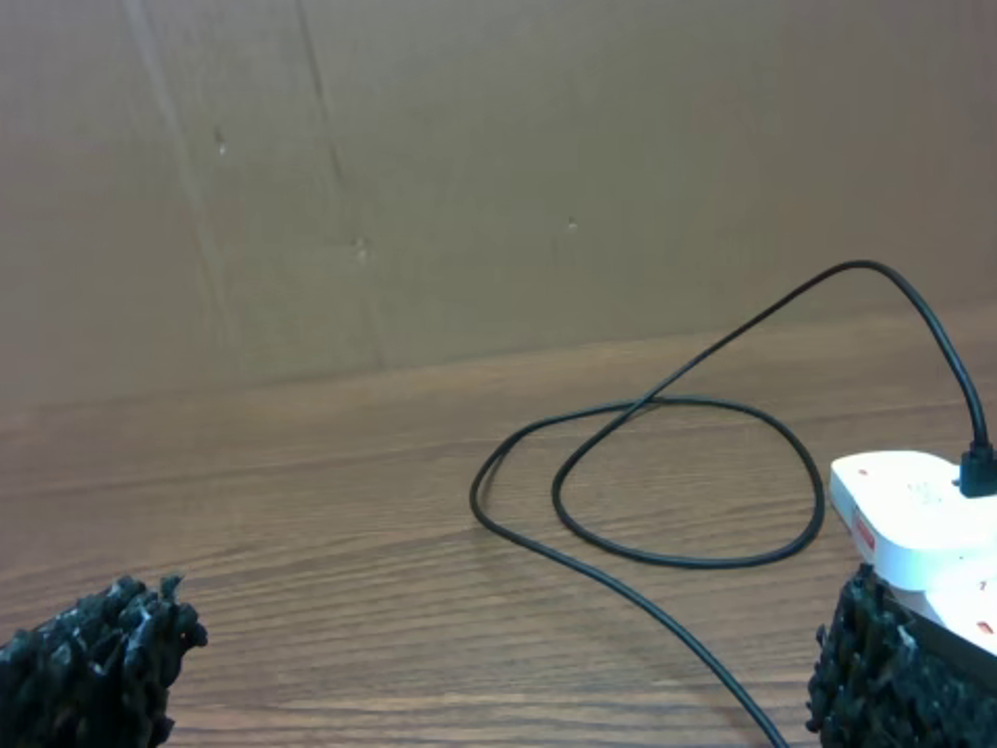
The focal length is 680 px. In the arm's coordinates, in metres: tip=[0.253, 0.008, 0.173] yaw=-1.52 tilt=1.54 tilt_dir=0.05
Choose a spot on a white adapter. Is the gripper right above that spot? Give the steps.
White adapter: pixel (937, 539)
Spot straight below the gripper: below the picture
Offset right in the picture ≈ 0.160 m
Offset up in the picture ≈ 0.147 m
Picture right, in the arm's axes = (cos(yaw), sin(yaw)) = (cos(-1.52), sin(-1.52)) = (0.051, -0.999)
Picture up, in the arm's axes = (-sin(yaw), cos(yaw)) = (0.999, 0.051)
Move = offset right × picture right + offset up × picture up = 0.160 × (0.051, -0.999) + 0.147 × (0.999, 0.051) = (0.155, -0.152) m
Goal = tip + move = (0.253, 0.008) + (0.155, -0.152) = (0.408, -0.144) m
Distance to move = √(0.155² + (-0.152)²) = 0.217 m
Lined up (within 0.02 m)? 0.217 ≥ 0.02, so no
